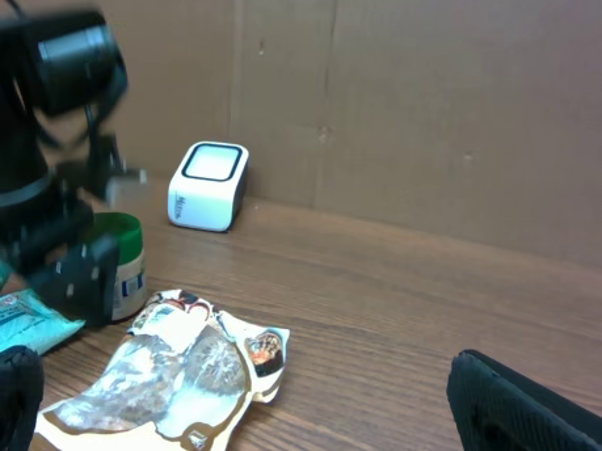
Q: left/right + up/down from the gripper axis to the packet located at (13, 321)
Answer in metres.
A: Move the gripper 0.192 metres to the left and 0.152 metres down.
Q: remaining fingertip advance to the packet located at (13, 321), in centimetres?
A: Looks like 20.3 centimetres.
